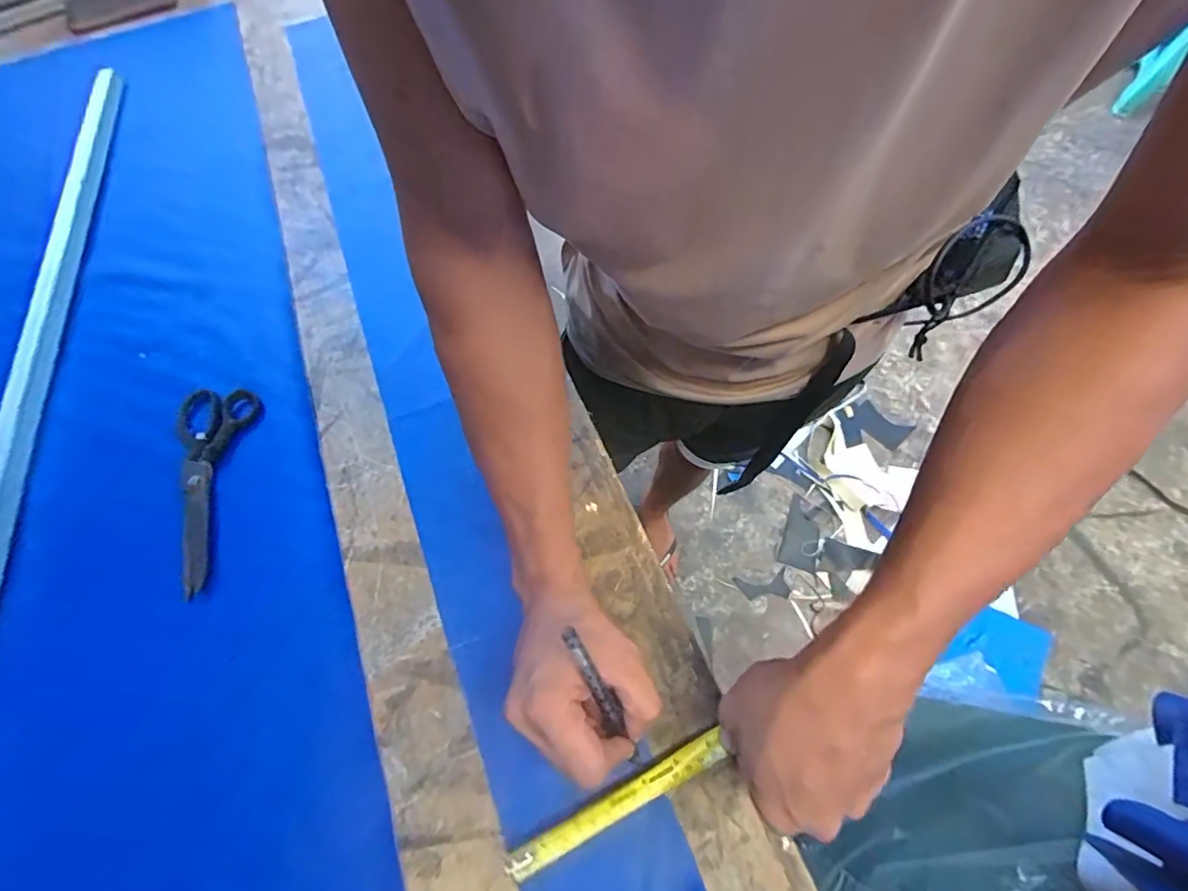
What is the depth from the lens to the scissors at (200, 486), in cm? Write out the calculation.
Opposite edges: (252, 393), (186, 597)
Actual size across the line of sight ≈ 18.8 cm
Size in the image = sqrt((252 - 186)^2 + (597 - 393)^2) = 214 px
Focal length ≈ 510 px
Depth = focal length * actual size / size in the image = 510 * 18.8 / 214 = 44.8 cm
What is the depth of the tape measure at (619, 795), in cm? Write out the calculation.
Opposite edges: (507, 870), (724, 739)
Actual size across the line of sight ≈ 16.8 cm
Size in the image = sqrt((724 - 507)^2 + (870 - 739)^2) = 253 px
Depth = focal length * actual size / size in the image = 510 * 16.8 / 253 = 33.9 cm
